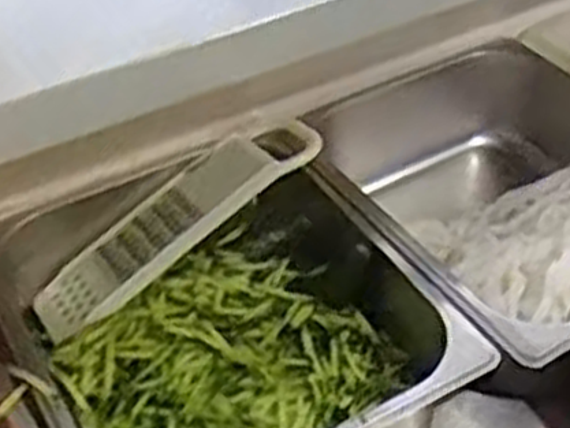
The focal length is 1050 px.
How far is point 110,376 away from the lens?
758 mm

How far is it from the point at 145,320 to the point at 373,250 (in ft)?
0.564

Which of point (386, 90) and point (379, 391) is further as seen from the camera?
point (386, 90)

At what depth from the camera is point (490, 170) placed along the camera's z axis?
0.990m

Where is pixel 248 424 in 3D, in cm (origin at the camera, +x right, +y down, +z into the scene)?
(-2.3, 13.8, 71.2)

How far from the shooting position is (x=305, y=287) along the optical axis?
32.58 inches

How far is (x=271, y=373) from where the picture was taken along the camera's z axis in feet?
2.443

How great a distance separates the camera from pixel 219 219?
0.814 meters

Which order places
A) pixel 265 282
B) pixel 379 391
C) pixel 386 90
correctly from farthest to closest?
pixel 386 90, pixel 265 282, pixel 379 391

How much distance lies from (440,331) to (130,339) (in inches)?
8.75

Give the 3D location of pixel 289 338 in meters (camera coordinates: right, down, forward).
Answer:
(0.004, 0.090, 0.779)

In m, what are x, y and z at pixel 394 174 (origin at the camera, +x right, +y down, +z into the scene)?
(0.101, -0.037, 0.970)

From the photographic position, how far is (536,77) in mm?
957

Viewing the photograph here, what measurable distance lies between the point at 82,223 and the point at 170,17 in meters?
0.197

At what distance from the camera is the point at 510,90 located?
3.145 feet

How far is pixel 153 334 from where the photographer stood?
30.50 inches

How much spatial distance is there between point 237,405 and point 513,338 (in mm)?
190

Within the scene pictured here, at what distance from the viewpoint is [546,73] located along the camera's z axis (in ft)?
3.124

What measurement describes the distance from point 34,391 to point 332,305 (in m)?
0.231

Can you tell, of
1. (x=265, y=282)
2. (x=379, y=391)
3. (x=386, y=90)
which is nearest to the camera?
(x=379, y=391)

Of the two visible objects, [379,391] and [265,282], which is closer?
[379,391]

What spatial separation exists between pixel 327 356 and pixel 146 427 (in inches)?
5.22
